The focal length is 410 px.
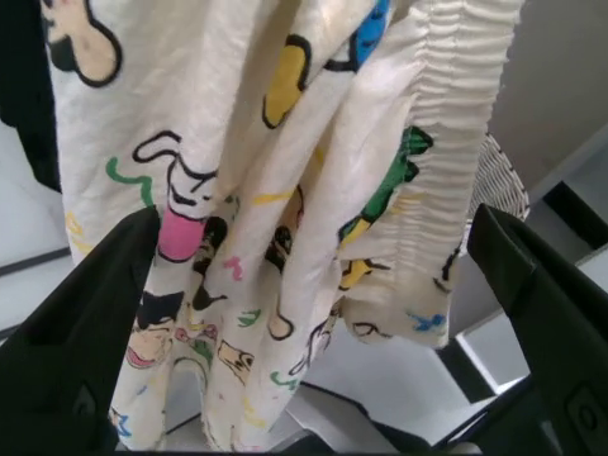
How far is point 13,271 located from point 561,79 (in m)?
1.462

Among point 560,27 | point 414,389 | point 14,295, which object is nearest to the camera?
point 14,295

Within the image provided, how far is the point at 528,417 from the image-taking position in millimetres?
445

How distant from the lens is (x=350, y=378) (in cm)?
93.2

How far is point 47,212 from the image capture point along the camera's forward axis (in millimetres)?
944

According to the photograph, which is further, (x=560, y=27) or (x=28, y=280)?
(x=560, y=27)

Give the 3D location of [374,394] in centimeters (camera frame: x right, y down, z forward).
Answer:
(15.6, 37.5, 93.0)

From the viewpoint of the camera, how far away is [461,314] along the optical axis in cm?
109.0

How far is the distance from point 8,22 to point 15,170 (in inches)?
28.02

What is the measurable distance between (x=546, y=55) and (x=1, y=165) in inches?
58.11

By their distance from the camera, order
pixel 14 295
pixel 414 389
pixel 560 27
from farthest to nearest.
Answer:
1. pixel 560 27
2. pixel 414 389
3. pixel 14 295

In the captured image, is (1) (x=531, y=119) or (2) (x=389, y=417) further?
(1) (x=531, y=119)

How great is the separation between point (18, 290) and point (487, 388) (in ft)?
3.403

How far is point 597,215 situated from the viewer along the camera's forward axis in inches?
53.91

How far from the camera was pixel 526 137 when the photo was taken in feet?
4.184

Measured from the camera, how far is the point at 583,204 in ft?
4.560

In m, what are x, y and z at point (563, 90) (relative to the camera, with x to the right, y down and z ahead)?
(0.713, -0.380, 1.170)

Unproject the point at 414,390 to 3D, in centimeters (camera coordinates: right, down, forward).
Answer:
(25.4, 37.7, 96.1)

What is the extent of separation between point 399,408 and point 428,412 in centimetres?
7.1

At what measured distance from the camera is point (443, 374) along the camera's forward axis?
1003mm

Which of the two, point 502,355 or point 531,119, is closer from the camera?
point 502,355

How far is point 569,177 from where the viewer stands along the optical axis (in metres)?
1.392

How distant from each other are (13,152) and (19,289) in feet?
1.281
